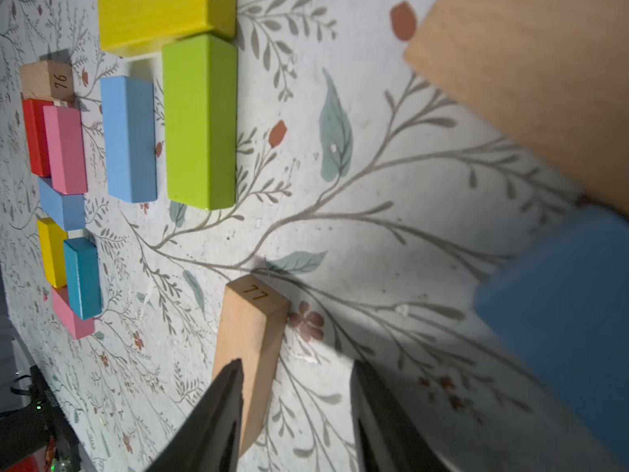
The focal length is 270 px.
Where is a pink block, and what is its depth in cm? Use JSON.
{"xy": [63, 119], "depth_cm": 20.0}
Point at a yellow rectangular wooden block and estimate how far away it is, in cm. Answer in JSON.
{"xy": [150, 14], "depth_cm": 11.5}
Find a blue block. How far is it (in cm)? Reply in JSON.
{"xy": [126, 93], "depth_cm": 13.6}
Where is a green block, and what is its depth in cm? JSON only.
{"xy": [199, 60], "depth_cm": 10.1}
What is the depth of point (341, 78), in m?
0.086
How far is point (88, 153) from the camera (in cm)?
21.0
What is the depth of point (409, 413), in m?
0.088
